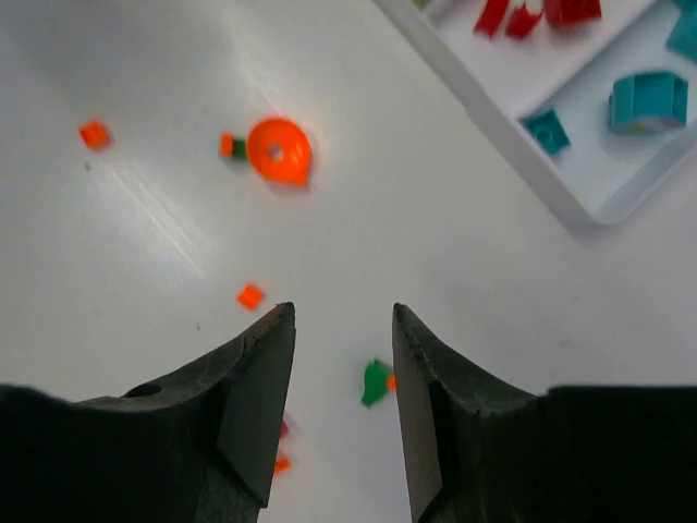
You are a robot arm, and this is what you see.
Q1. From the tips of the fingers, how far forward along the approach axis is the orange brick at pixel (95, 133)? I need it in metres.
A1. Approx. 0.197 metres

Q2. How far must the end effector move forward until its tips are level with the white tray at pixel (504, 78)? I need it in metres.
A2. Approx. 0.241 metres

Q3. Is the orange brick at pixel (95, 133) rightward of where the gripper currently is?
A3. No

Q4. Is the white tray right of the gripper or left of it?
A4. Right

